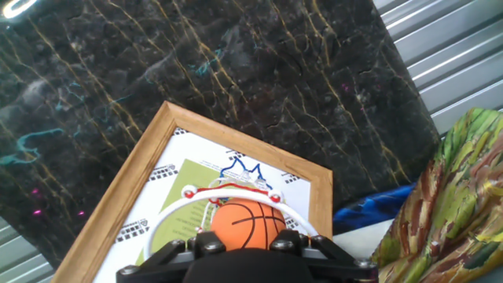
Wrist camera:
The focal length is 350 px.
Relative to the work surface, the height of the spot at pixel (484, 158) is 52 mm.
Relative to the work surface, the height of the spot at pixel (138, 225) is 154 mm.
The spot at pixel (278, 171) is 22 mm above the work surface.
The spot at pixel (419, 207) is 18 mm above the work surface.
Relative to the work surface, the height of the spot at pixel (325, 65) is 0 mm.
